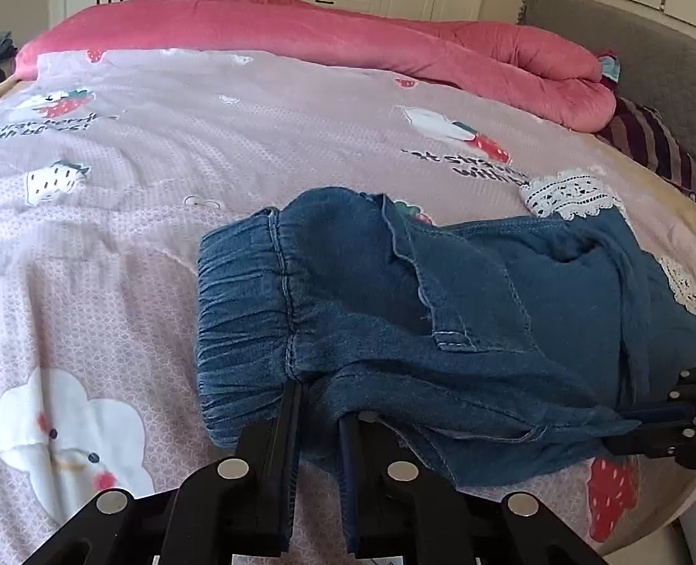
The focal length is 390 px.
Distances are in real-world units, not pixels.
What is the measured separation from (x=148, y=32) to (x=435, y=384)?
807 mm

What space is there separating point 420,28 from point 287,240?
126.6 cm

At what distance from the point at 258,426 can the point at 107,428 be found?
8.9 cm

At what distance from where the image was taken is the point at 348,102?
49.9 cm

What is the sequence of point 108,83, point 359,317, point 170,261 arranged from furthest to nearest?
1. point 108,83
2. point 170,261
3. point 359,317

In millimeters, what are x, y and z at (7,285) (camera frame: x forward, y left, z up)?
(159, 192, 2)

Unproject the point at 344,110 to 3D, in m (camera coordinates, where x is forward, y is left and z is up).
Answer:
(0.470, 0.002, 0.222)

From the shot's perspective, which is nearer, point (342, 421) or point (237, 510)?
point (237, 510)

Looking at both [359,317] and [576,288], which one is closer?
[359,317]

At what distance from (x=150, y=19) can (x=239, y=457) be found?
869 mm

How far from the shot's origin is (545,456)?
0.153 metres

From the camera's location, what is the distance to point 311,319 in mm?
132

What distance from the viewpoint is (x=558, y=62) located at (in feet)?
3.116

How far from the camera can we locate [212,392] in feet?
0.395

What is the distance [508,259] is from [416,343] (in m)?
0.134

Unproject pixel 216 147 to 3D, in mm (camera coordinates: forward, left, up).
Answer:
(338, 121, 129)

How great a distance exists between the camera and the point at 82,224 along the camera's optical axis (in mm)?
219

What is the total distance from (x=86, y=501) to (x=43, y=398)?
54 millimetres

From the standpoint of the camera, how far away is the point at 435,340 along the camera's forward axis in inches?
5.10

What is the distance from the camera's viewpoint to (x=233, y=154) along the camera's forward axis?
1.093ft

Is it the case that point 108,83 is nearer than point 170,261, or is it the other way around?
point 170,261

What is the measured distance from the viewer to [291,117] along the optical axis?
42.2 cm

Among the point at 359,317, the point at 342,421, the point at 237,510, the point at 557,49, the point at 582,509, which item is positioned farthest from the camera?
the point at 557,49
